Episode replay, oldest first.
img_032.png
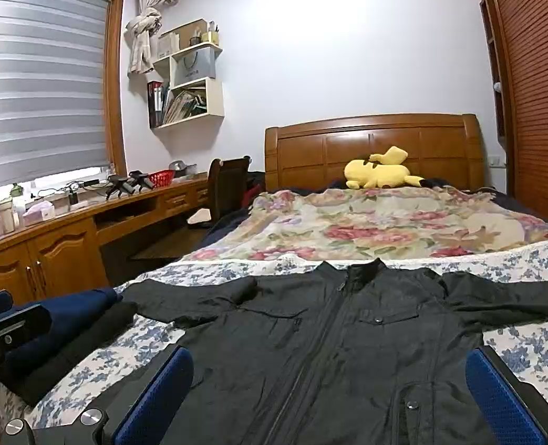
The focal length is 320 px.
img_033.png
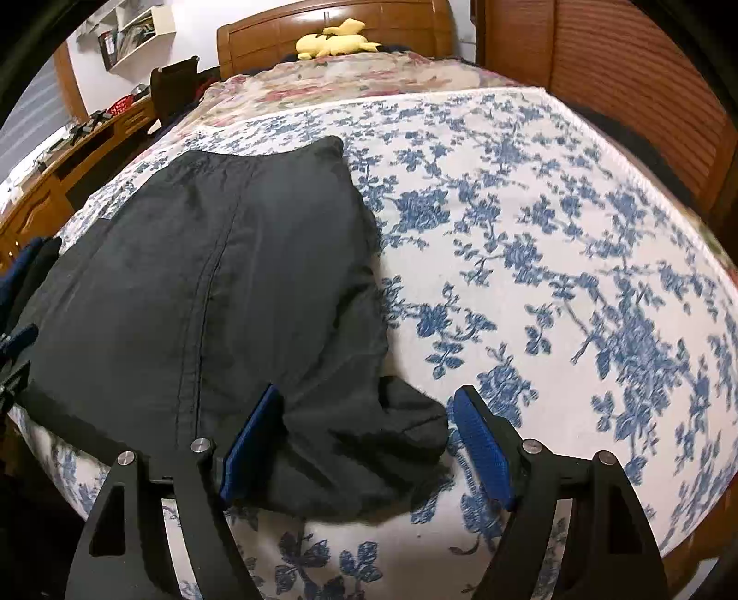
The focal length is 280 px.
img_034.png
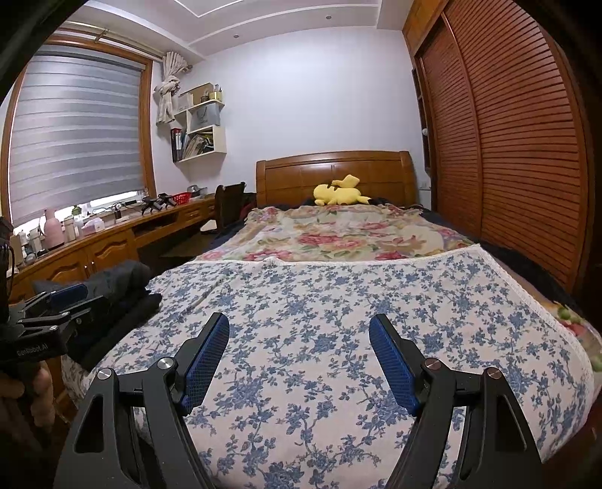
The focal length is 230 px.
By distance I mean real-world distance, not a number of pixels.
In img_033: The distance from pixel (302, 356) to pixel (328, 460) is 1.8 inches.
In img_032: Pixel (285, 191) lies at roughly 74.6 inches from the camera.
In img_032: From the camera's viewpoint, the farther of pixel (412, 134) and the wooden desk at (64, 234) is pixel (412, 134).
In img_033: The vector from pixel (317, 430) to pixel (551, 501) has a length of 3.1 inches.
